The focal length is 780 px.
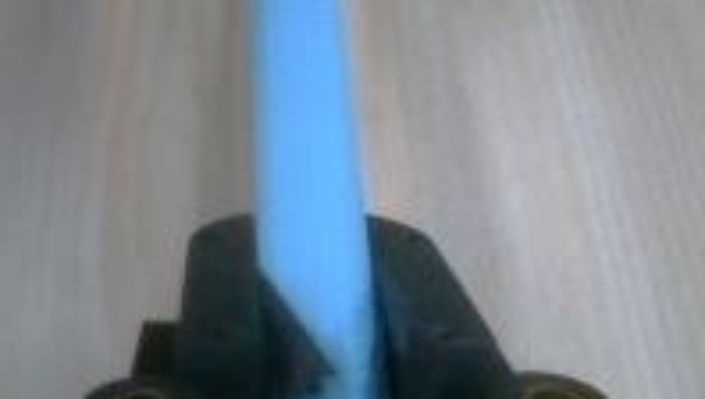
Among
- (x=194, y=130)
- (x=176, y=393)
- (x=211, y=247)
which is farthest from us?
(x=194, y=130)

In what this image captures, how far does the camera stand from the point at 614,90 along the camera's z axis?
157mm

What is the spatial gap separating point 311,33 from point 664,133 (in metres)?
0.09

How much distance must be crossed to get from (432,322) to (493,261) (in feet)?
0.23

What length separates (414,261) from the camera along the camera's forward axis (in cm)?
8.7

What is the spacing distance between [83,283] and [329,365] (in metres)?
0.08

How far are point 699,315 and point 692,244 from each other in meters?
0.01

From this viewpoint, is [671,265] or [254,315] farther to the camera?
[671,265]

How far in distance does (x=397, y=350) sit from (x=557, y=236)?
0.08 meters

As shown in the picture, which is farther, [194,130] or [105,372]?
[194,130]

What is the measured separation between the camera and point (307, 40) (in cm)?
9.4

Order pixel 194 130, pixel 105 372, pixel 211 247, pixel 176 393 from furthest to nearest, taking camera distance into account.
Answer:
pixel 194 130
pixel 105 372
pixel 211 247
pixel 176 393

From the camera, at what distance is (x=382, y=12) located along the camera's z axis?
16.7 cm

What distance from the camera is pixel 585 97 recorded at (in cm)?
15.7

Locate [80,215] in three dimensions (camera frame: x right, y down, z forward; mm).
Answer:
(-54, 3, 148)

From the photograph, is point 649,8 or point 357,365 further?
point 649,8

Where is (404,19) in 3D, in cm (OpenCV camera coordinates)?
(1.0, -3.7, 16.6)

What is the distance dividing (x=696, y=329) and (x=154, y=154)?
0.336 feet

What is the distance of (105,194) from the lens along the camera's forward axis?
5.91 inches

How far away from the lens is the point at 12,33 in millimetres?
167

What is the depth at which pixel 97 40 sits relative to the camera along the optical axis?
166mm

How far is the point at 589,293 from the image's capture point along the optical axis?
0.460 feet

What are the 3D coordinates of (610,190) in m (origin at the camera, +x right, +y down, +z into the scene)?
(0.046, -0.001, 0.148)
